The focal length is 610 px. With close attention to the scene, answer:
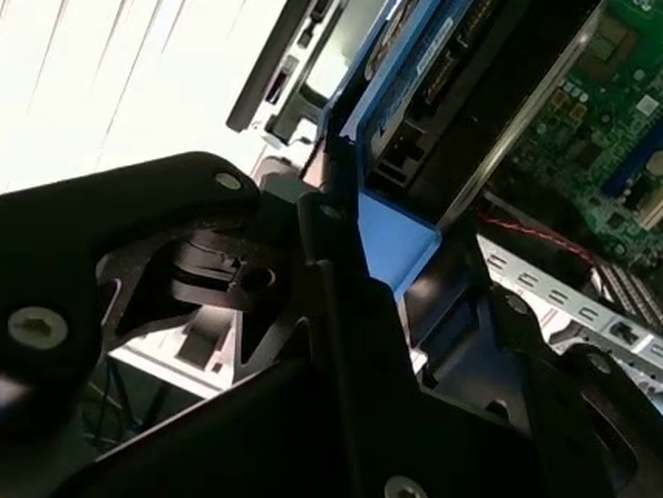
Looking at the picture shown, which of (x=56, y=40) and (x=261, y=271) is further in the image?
(x=56, y=40)

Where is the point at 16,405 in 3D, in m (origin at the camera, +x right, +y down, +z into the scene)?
(-0.034, 0.017, 0.066)

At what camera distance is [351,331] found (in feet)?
0.281

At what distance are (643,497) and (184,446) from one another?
7.5 centimetres

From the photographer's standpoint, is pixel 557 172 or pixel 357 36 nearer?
pixel 357 36

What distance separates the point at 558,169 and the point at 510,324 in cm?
39.2

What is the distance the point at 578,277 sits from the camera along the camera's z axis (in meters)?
0.351

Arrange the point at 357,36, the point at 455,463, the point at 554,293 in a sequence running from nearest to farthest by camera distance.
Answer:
the point at 455,463 < the point at 357,36 < the point at 554,293

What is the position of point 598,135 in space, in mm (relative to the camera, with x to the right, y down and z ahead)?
(204, -87, 457)

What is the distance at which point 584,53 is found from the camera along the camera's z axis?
42.9 centimetres

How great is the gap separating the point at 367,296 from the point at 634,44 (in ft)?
1.375

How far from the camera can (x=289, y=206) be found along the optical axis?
4.73 inches

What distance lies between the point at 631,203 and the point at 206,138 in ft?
1.132

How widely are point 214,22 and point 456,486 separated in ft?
1.461

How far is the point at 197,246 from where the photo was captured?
0.109 meters

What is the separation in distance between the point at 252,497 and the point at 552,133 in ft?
1.464

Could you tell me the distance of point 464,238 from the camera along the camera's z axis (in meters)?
0.141

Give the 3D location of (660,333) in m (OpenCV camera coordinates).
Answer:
(0.205, 0.052, 0.372)

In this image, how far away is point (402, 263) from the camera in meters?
0.146

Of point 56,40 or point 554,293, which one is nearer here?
point 554,293

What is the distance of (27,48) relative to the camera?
18.87 inches

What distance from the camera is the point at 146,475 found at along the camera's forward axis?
2.47 inches

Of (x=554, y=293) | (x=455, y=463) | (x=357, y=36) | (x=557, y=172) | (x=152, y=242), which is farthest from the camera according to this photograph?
(x=557, y=172)
